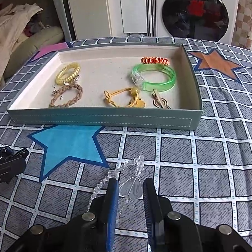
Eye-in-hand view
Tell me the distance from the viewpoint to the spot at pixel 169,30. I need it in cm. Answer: 110.9
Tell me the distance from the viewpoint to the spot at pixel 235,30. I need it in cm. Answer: 96.9
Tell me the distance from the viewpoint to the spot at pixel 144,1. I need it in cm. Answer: 100.9
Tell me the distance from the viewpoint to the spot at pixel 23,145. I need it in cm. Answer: 22.1
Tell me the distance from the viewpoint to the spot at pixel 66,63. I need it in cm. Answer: 38.0
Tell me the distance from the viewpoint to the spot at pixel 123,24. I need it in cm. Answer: 120.8
